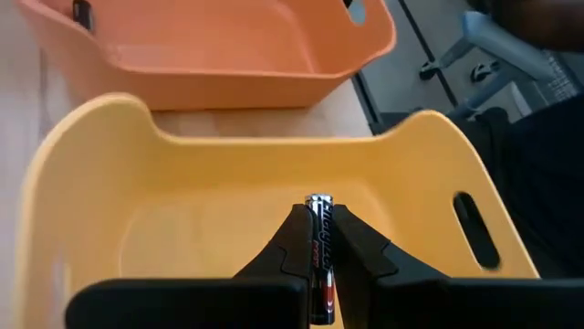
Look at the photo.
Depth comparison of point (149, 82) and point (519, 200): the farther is point (519, 200).
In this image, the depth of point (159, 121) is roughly 18.9 cm.
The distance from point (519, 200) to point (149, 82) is 76.0 cm.
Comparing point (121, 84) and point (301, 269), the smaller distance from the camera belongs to point (301, 269).
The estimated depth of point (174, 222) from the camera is 16.4 cm.
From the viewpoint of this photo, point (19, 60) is 17.1 cm away.
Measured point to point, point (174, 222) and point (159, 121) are 6.8 cm apart.
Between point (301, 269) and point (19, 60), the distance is 21.2 cm.
